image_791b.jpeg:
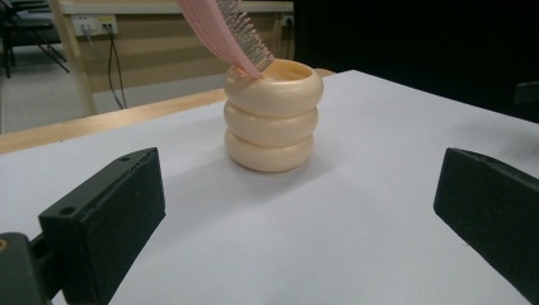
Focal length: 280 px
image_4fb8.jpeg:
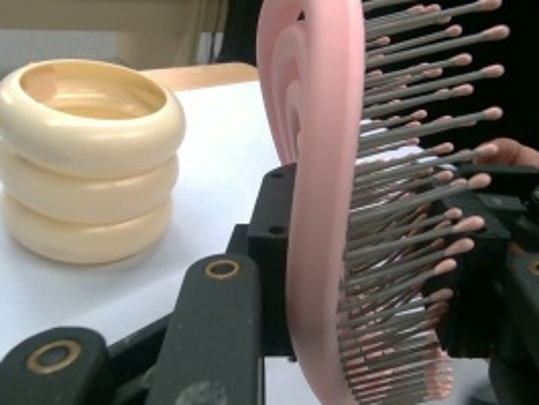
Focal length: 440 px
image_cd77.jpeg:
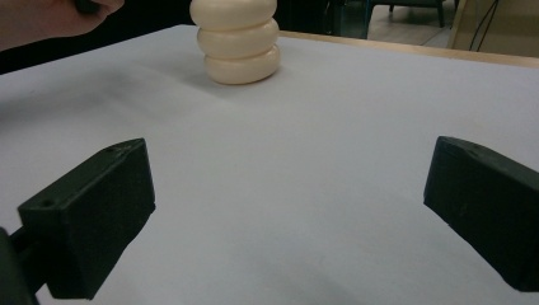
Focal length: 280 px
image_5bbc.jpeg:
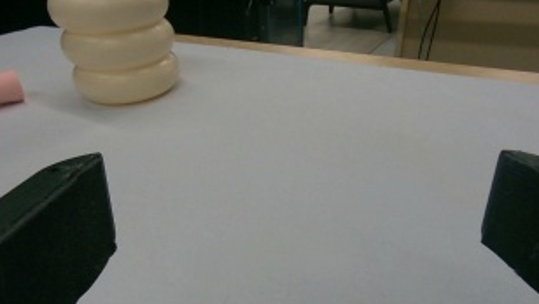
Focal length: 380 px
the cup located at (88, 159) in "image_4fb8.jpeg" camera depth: 23.8 centimetres
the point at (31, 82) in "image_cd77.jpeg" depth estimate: 44.4 centimetres
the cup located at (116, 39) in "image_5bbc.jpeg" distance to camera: 33.1 centimetres
